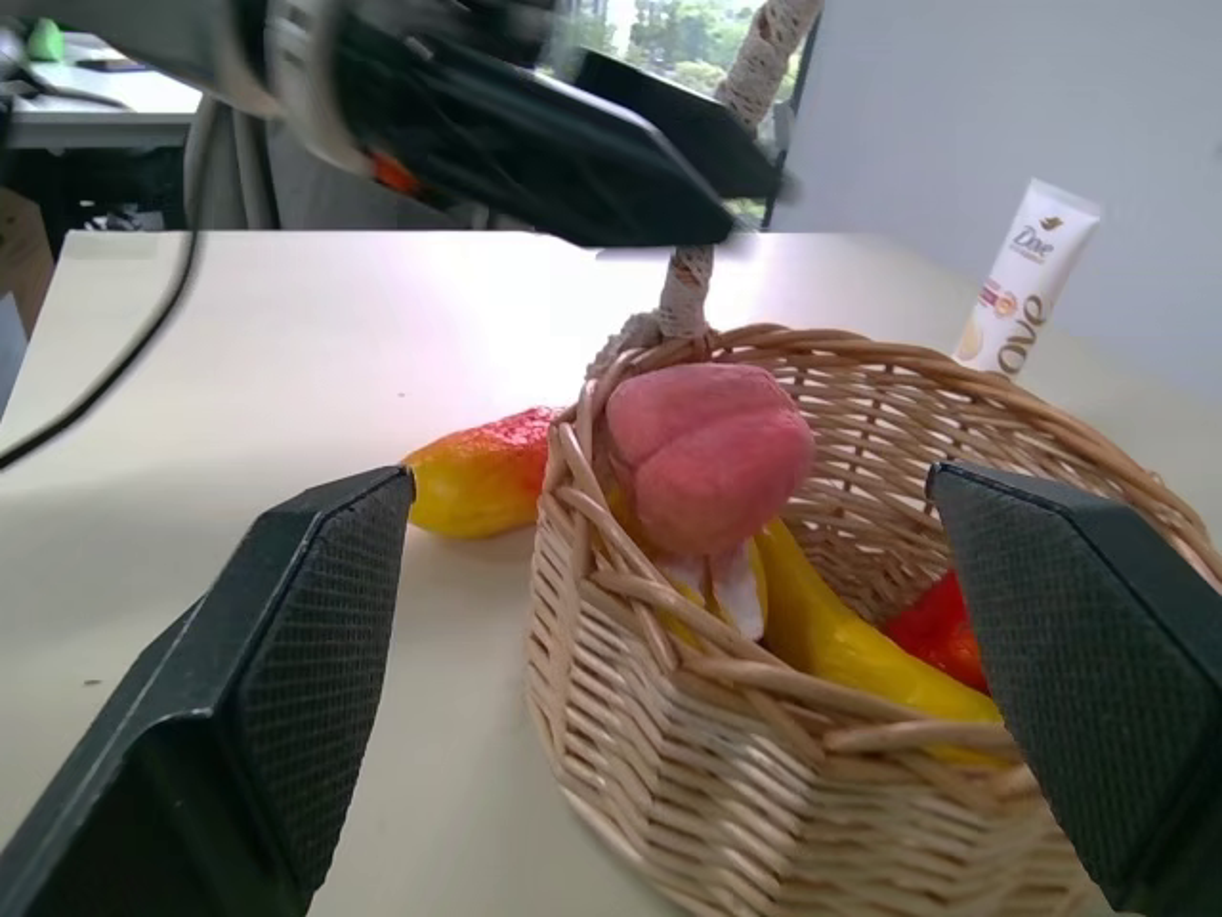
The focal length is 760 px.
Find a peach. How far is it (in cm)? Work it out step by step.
Position in the image: (705, 455)
Opposite edges: (614, 388), (776, 513)
Apparent size = sqrt((776 - 614)**2 + (513 - 388)**2) = 205 px
Physical size ~ 6.5 cm
Depth = focal length * physical size / apparent size = 760 * 6.5 / 205 = 24.1 cm
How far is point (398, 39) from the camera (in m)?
0.156
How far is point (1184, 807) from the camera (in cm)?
6.1
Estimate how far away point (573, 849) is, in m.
0.221
